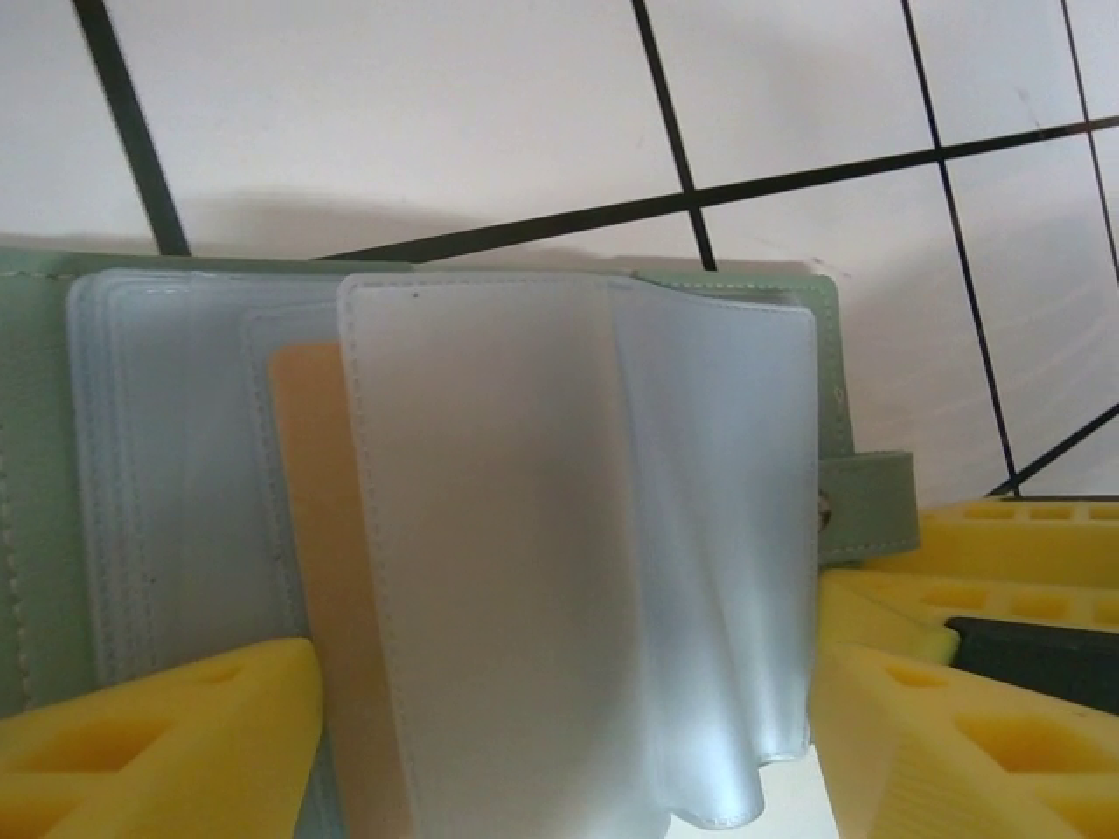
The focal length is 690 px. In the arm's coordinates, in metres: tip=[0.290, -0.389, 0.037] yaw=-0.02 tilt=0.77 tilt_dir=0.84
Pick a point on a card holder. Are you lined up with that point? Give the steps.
Card holder: pixel (584, 446)
Where the gripper would land, going straight down: (512, 652)
Offset right in the picture ≈ 0.010 m
Offset up in the picture ≈ 0.032 m
Picture right, in the arm's axes = (cos(yaw), sin(yaw)) = (cos(-0.02), sin(-0.02)) = (1.000, -0.020)
Picture up, in the arm's axes = (-sin(yaw), cos(yaw)) = (0.020, 1.000)
Move = offset right × picture right + offset up × picture up = 0.010 × (1.000, -0.020) + 0.032 × (0.020, 1.000) = (0.011, 0.032) m
Goal = tip + move = (0.290, -0.389) + (0.011, 0.032) = (0.301, -0.357) m
Distance to move = √(0.011² + 0.032²) = 0.034 m
Lined up (within 0.02 m)? 0.034 ≥ 0.02, so no
